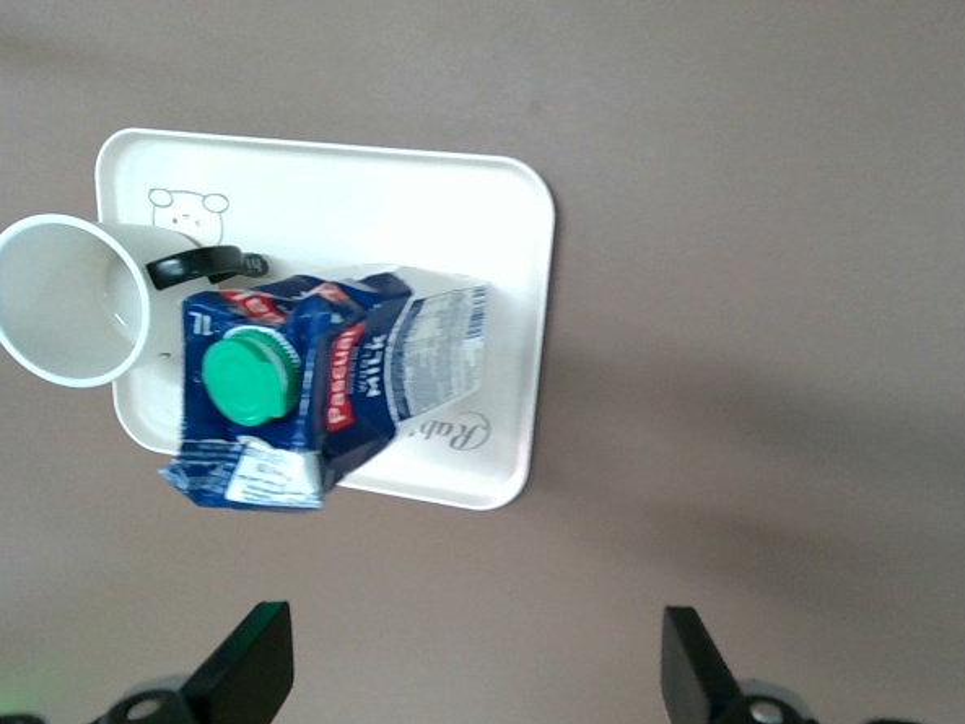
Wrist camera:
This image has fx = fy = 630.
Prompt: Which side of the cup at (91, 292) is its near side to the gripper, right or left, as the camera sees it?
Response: right

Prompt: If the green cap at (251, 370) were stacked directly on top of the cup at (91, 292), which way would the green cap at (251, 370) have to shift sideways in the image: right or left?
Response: left

